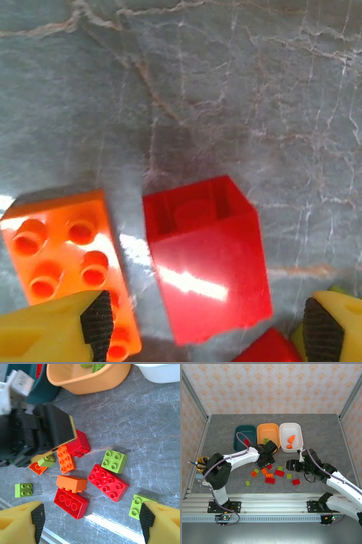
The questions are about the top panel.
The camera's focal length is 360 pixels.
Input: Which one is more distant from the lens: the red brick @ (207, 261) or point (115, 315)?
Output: point (115, 315)
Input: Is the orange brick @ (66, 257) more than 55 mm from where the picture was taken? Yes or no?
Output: Yes
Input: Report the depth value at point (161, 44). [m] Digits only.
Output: 0.109
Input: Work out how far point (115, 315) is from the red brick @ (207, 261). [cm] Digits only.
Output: 4.6
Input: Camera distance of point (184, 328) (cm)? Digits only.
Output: 10.6
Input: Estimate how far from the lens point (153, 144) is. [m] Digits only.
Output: 0.119
